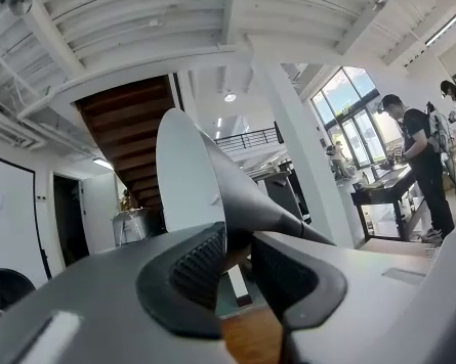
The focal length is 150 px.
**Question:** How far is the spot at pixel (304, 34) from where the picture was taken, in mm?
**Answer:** 1326 millimeters

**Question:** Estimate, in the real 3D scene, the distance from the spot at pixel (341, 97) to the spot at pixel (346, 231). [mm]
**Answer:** 7173 millimeters

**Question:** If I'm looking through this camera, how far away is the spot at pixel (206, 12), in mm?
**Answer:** 916 millimeters

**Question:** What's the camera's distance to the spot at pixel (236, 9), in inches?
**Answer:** 32.3 inches

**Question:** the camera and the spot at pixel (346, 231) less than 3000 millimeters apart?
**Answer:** yes

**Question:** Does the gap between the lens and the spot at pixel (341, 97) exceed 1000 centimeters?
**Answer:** no

